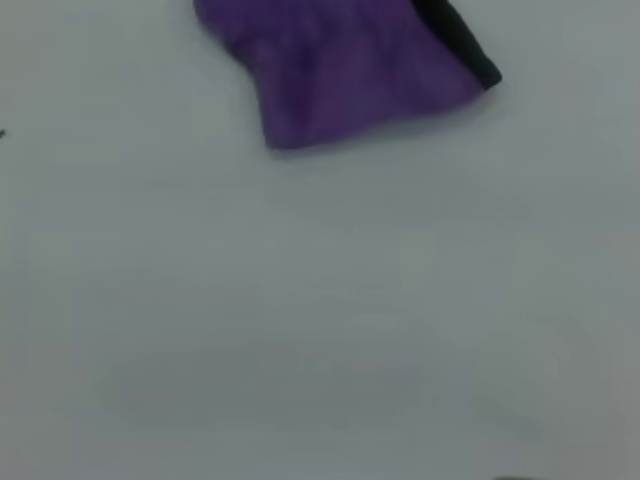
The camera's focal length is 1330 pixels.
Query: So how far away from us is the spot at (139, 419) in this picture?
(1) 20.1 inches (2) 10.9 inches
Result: 1
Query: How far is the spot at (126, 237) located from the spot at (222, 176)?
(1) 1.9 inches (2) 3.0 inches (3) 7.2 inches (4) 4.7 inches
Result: 1
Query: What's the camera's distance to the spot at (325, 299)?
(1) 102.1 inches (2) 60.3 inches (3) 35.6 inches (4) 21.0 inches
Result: 4
